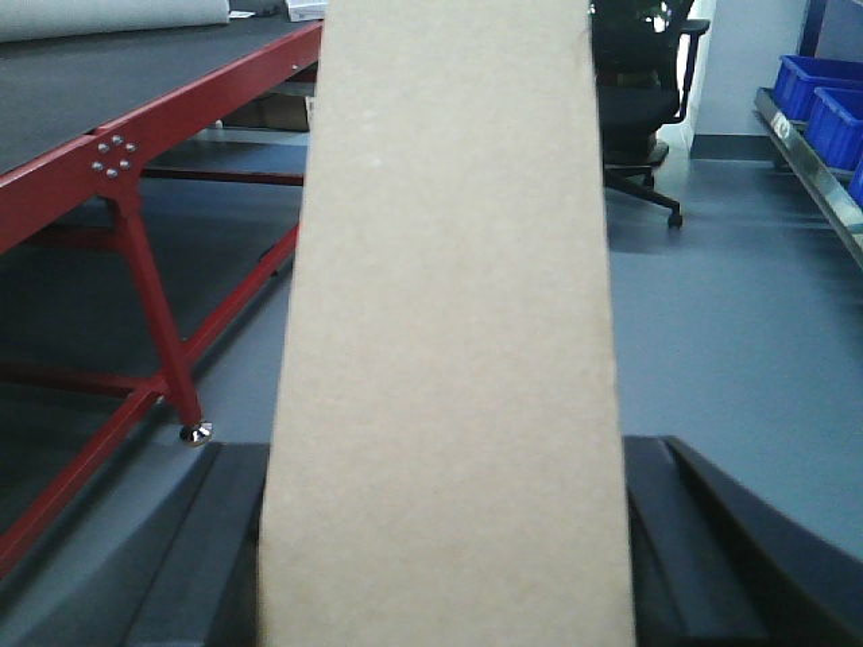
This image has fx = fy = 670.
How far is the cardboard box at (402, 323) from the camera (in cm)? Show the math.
True size ≈ 4.3 cm
Edges: (287, 323), (611, 323)
Size in the image = 611 - 287 = 324 px
Distance from the camera = focal length · true size / size in the image = 670 · 4.3 / 324 = 8.9 cm
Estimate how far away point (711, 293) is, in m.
2.072
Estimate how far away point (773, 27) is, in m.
2.601
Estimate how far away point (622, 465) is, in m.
0.084
